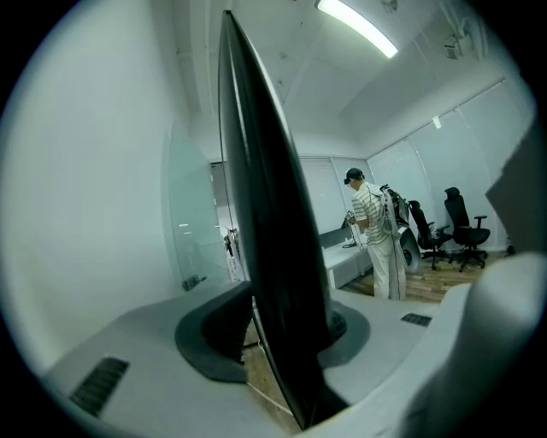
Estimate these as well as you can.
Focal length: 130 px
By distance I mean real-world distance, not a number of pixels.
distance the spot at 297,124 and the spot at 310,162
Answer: About 79 cm
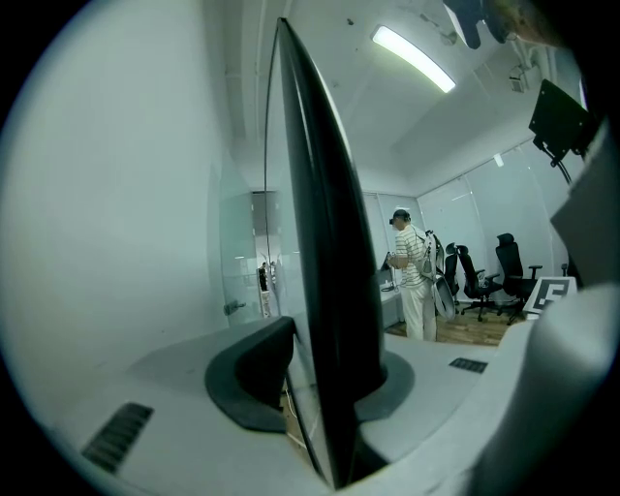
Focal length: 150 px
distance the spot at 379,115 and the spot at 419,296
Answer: About 281 cm
